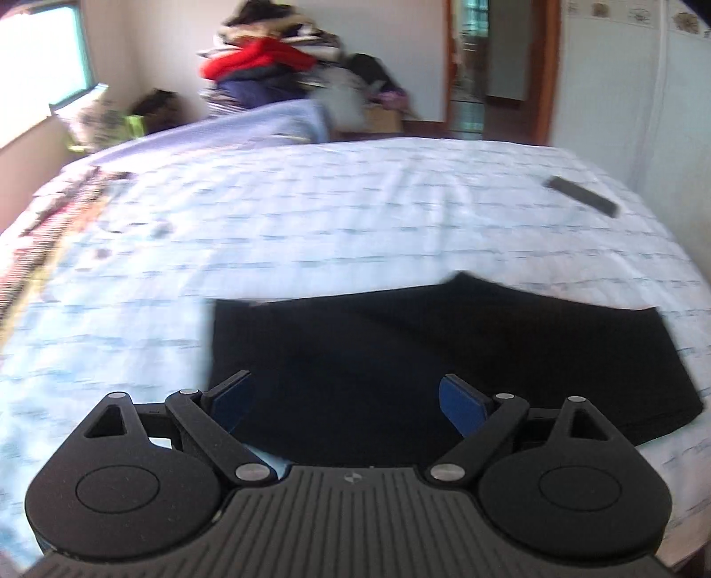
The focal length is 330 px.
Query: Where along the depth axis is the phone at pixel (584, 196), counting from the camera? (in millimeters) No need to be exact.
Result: 534 millimetres.
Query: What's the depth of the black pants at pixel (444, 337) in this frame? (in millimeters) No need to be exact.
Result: 333 millimetres.
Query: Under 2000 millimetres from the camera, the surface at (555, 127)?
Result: Yes.
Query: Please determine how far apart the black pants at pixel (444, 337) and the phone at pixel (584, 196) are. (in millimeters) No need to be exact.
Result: 496 millimetres.
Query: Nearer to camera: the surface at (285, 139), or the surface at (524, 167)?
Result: The surface at (524, 167).
